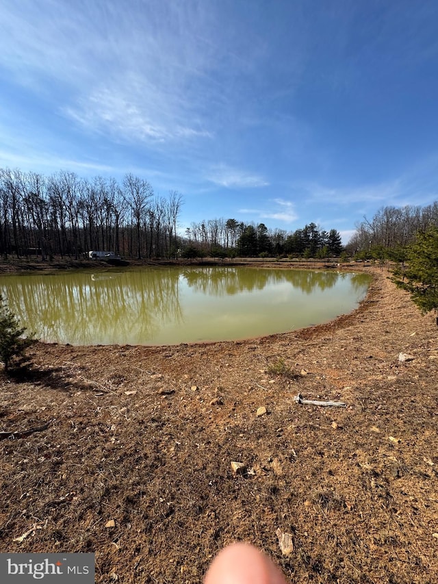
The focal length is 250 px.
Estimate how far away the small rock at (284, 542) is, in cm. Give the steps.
Edge pixels: (279, 528), (285, 556)
Actual size ~ 20.3 cm
Size in pixels = sqrt((285 - 279)**2 + (556 - 528)**2) = 29 px
Depth = focal length * actual size / size in pixels = 250 * 20.3 / 29 = 175.0 cm
